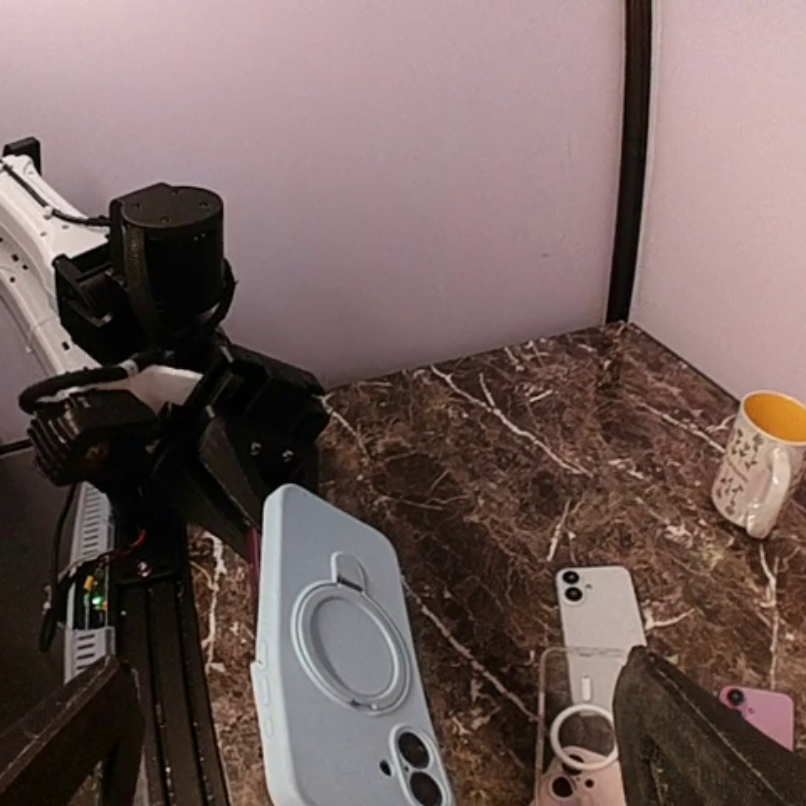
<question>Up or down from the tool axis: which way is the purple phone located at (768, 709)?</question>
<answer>Down.</answer>
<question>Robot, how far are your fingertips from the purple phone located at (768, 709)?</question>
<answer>43.4 centimetres.</answer>
